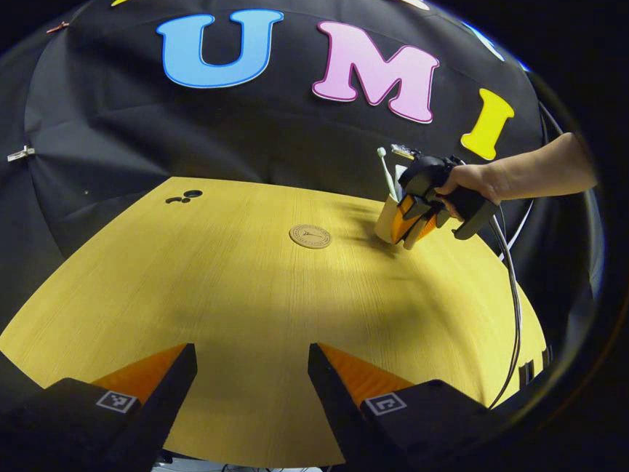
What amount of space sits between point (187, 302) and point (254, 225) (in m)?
0.256

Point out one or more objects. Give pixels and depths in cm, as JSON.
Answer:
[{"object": "desk", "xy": [241, 292], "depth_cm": 31.7}]

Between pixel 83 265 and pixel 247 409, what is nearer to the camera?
pixel 247 409

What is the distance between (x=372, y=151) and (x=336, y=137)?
4.70 inches

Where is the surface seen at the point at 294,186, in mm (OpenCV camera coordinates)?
(-57, -177, 720)

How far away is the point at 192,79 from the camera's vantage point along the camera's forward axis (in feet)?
1.322

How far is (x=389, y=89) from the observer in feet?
1.622

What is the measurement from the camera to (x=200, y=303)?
277 mm

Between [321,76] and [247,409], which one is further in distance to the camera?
[321,76]

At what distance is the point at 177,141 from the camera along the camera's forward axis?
534 millimetres

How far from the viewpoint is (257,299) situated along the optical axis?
31.3 centimetres

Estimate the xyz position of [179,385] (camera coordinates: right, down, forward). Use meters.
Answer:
(-0.068, 0.097, 0.088)

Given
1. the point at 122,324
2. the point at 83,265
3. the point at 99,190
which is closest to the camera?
the point at 122,324

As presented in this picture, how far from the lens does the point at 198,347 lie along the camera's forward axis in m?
0.219

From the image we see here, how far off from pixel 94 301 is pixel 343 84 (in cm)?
73.9

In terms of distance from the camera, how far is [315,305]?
1.078 feet

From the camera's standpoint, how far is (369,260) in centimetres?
46.3

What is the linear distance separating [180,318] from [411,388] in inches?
10.91
